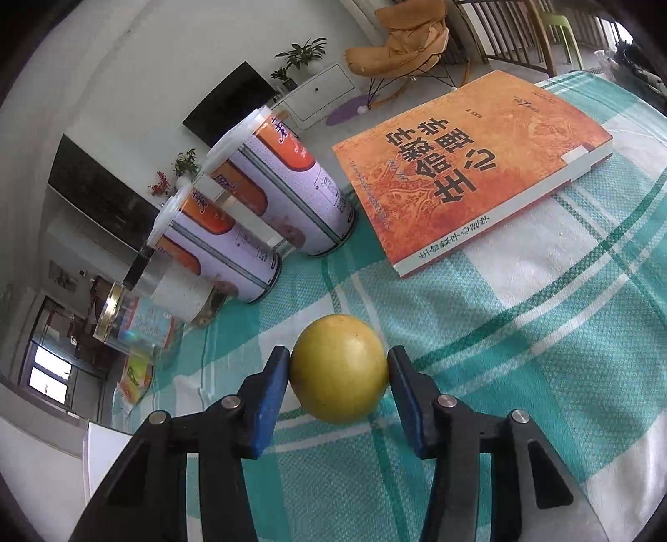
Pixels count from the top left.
### Can you measure the surface at (398,387) to the surface at (259,323)?
(a) 16.1 centimeters
(b) 10.3 centimeters
(c) 39.5 centimeters
(d) 25.2 centimeters
a

### Range to the surface at (437,311)?
(a) 13.4 centimeters
(b) 28.9 centimeters
a

### Determine whether the surface at (259,323) is positioned at a distance of less than 10 centimeters from the camera.
(a) Yes
(b) No
b

### Tell me the distance between the camera and the surface at (398,387).
(a) 5.4 centimeters
(b) 9.2 centimeters
b

### Pick the farther one: the surface at (160,161) or the surface at (499,272).
(a) the surface at (160,161)
(b) the surface at (499,272)
a

### Please report the distance between the lens and the surface at (369,170).
(a) 27.9 centimeters
(b) 11.3 centimeters
(c) 17.8 centimeters
c

### What depth does the camera see the surface at (389,370) at?
(a) 4.3 centimeters
(b) 2.7 centimeters
(c) 10.5 centimeters
(d) 6.7 centimeters
c

